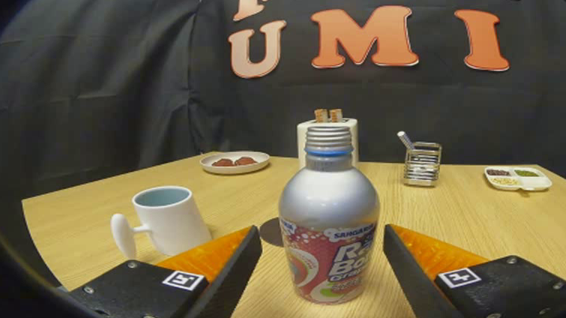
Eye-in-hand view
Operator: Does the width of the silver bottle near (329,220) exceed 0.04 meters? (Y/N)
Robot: Y
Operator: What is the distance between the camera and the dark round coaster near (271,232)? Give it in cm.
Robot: 32.8 centimeters
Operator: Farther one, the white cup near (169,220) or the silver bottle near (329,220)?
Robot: The white cup
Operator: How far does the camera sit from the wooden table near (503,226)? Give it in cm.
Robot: 27.7 centimeters
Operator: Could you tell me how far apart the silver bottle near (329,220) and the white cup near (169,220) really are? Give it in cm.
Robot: 18.3 centimeters
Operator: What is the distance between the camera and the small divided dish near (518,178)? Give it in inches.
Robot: 17.3 inches
